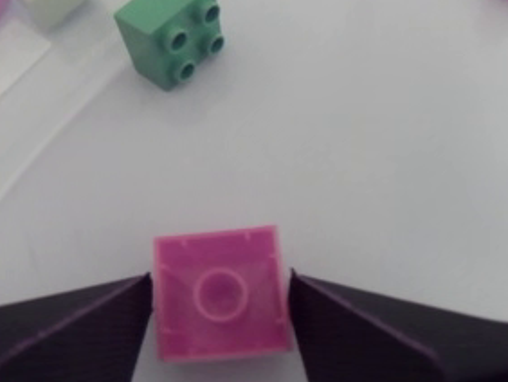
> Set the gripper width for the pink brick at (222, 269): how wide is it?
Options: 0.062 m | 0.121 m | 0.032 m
0.032 m
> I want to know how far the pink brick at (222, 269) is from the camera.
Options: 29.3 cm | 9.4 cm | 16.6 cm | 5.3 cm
9.4 cm
